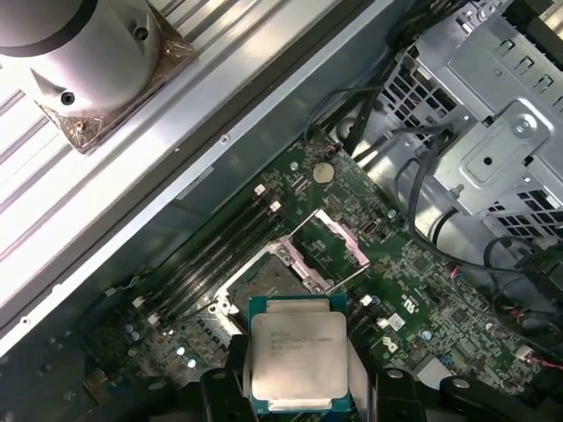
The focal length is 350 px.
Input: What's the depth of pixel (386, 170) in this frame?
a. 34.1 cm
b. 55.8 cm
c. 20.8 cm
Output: a
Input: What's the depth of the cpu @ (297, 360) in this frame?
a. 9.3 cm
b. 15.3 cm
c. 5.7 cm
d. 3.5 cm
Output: b
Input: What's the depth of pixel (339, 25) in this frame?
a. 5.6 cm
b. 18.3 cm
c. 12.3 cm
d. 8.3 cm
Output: b
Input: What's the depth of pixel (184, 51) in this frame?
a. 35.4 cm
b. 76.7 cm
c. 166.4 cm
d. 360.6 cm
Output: a
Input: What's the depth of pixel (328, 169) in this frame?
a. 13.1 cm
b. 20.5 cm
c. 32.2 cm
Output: c
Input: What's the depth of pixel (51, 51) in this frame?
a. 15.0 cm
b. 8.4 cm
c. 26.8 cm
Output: c
